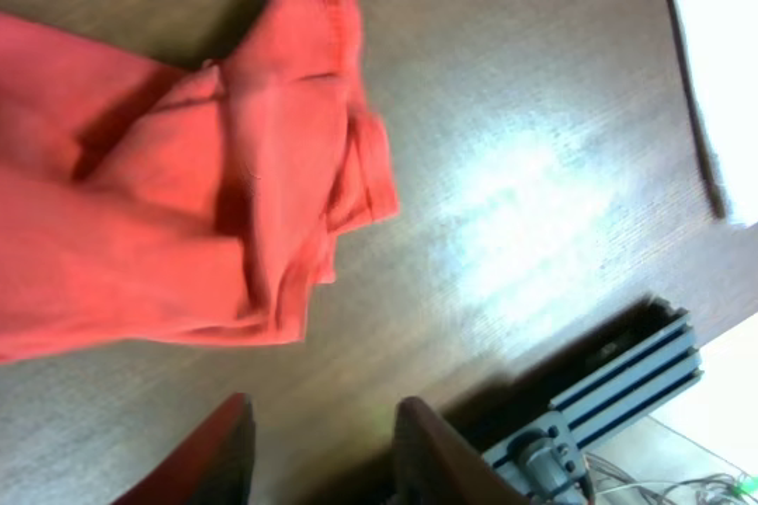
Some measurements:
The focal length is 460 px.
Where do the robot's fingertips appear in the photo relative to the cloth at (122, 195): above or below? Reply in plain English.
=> In the photo, the robot's fingertips are below the cloth at (122, 195).
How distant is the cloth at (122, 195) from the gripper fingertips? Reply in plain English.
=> Straight-line range from the fingertips to the cloth at (122, 195): 13.8 centimetres.
